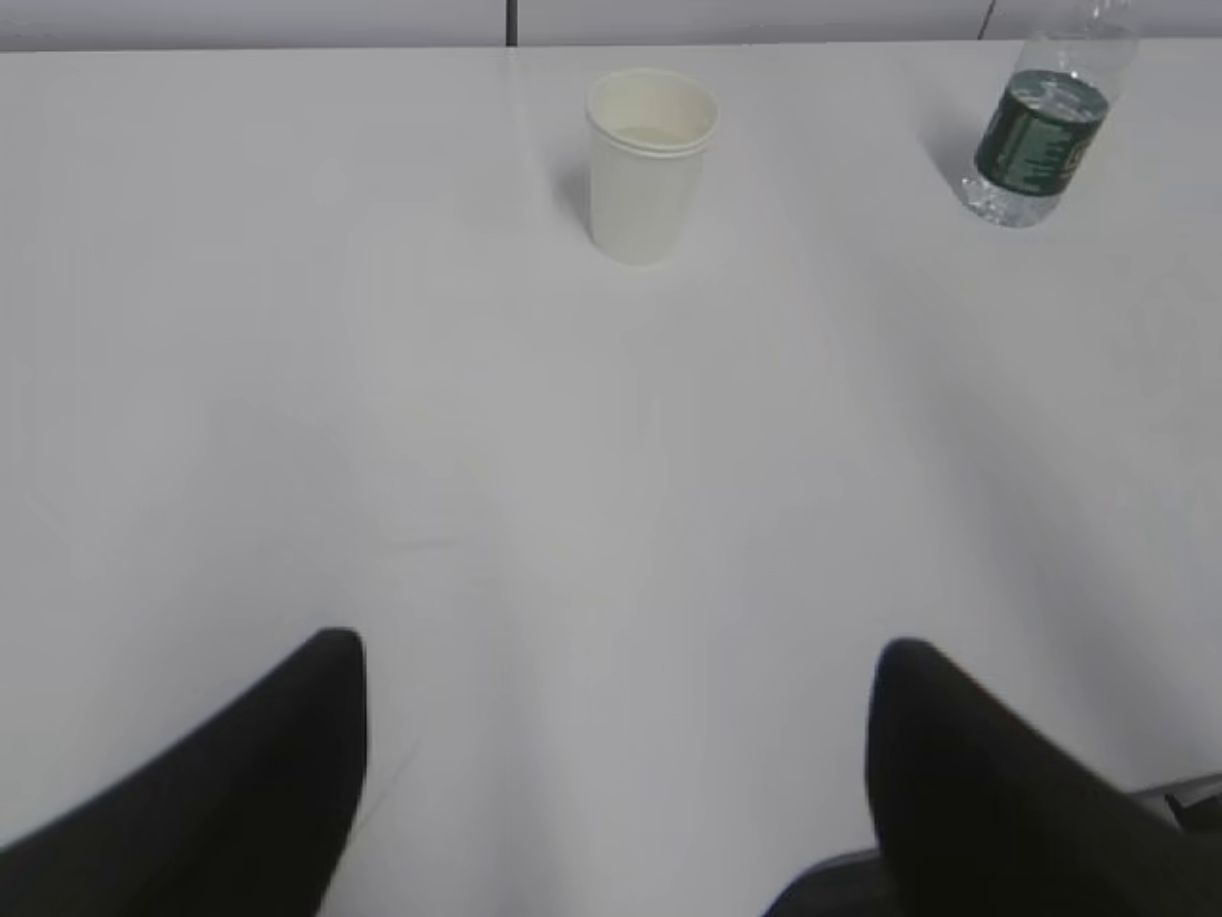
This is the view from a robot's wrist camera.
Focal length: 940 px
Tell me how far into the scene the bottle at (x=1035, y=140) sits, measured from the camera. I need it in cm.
55.0 centimetres
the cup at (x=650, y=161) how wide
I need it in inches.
2.4 inches
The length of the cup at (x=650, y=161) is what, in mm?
102 millimetres
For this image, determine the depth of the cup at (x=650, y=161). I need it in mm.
469 millimetres
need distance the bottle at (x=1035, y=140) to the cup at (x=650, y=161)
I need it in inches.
9.6 inches
